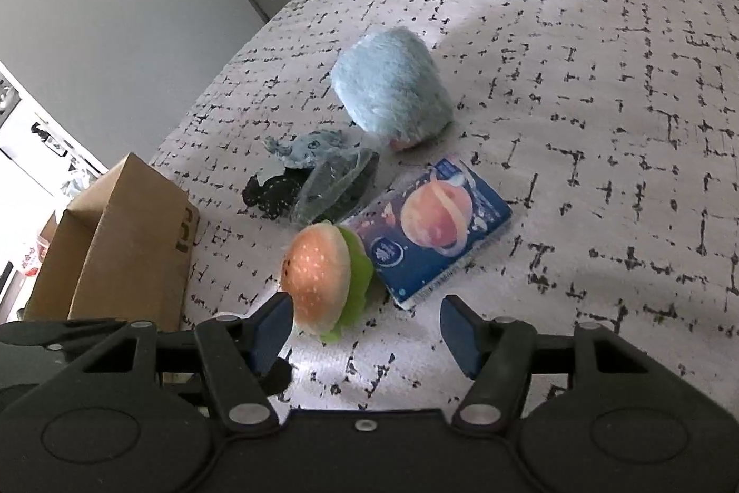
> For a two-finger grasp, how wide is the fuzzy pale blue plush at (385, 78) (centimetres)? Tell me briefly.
Approximately 6.5 cm.
